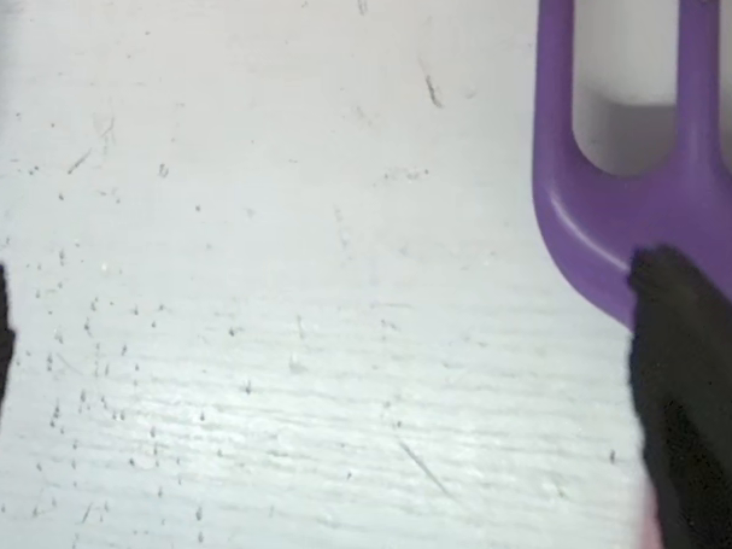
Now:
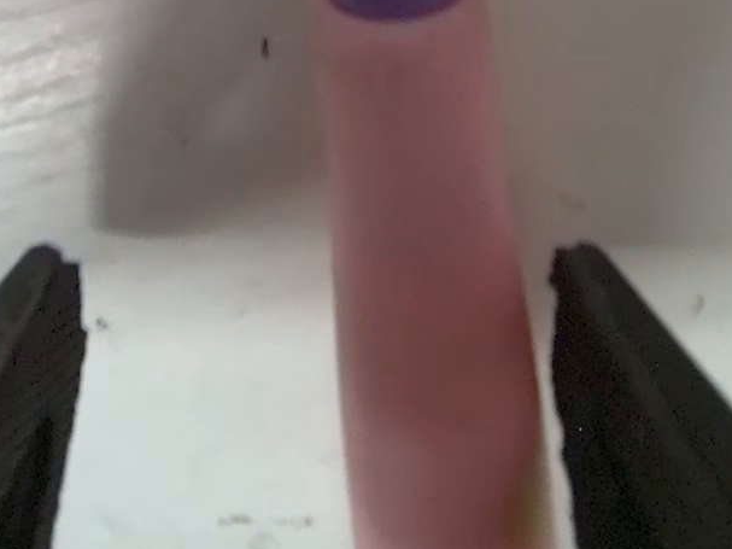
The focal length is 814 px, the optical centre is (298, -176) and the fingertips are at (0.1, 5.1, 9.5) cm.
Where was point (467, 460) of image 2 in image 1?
out of view
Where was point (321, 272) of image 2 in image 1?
out of view
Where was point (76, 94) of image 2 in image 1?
[511, 443]
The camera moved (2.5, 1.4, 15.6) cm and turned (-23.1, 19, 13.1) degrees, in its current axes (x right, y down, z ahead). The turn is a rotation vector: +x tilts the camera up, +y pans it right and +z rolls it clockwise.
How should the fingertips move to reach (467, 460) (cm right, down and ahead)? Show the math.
Match in image 1: out of view, so can't triangulate
Depth by eye ≈ 8.3 cm
Right of the camera ≈ 1.7 cm
Down from the camera ≈ 6.1 cm
Offset = (right, down, depth) - fingertips = (1.7, 6.1, 8.3) - (0.1, 5.1, 9.5) = (1.6, 1.0, -1.2) cm
Is that point where the fingertips would close? yes
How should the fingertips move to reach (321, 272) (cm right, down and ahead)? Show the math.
Match in image 1: out of view, so can't triangulate
Depth by eye ≈ 10.8 cm
Right of the camera ≈ 0.3 cm
Down from the camera ≈ 5.5 cm
Offset = (right, down, depth) - fingertips = (0.3, 5.5, 10.8) - (0.1, 5.1, 9.5) = (0.2, 0.4, 1.3) cm
Is that point where the fingertips would close? maybe
